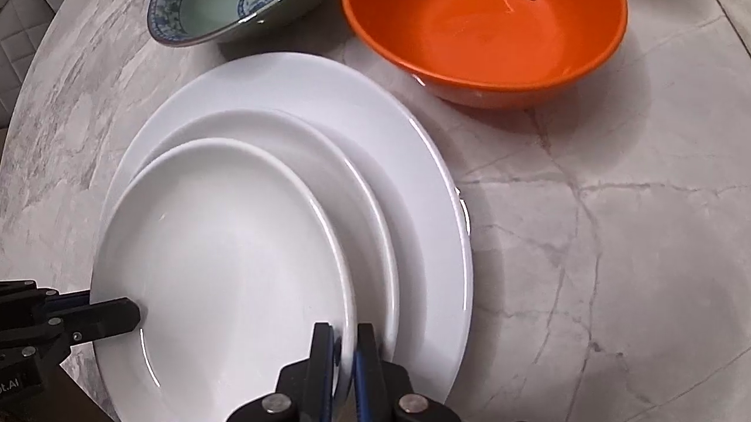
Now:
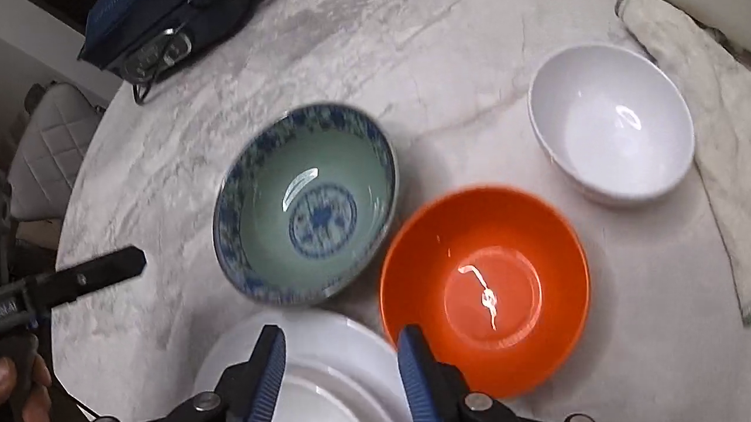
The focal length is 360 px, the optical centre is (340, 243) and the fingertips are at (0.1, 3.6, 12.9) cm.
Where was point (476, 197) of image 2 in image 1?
out of view
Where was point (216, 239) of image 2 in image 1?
[150, 14]
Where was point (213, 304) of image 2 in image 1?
[144, 110]
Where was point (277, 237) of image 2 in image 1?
[223, 11]
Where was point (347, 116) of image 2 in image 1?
out of view
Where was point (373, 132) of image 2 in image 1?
out of view
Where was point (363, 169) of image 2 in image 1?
out of view
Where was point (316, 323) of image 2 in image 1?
[261, 67]
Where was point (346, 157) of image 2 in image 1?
out of view
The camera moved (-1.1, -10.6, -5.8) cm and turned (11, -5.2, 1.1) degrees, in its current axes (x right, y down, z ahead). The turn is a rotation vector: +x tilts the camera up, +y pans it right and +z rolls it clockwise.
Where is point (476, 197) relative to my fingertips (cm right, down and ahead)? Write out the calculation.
In image 1: out of view, so can't triangulate
Depth ≈ 18.6 cm
Right of the camera ≈ 7.4 cm
Down from the camera ≈ -2.5 cm
From the fingertips = (right, down, depth) - fingertips = (7.4, -2.5, 18.6) - (0.1, 3.6, 12.9) = (7.3, -6.1, 5.7) cm
If I closed now, would that point be between the fingertips? no
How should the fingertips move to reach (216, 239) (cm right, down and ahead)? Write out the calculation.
In image 1: (150, 14)
Lens distortion: too large to triangulate
Depth ≈ 26.3 cm
Right of the camera ≈ -9.5 cm
Down from the camera ≈ -0.3 cm
From the fingertips = (right, down, depth) - fingertips = (-9.5, -0.3, 26.3) - (0.1, 3.6, 12.9) = (-9.6, -3.9, 13.4) cm
If I closed now, would that point be between the fingertips? no
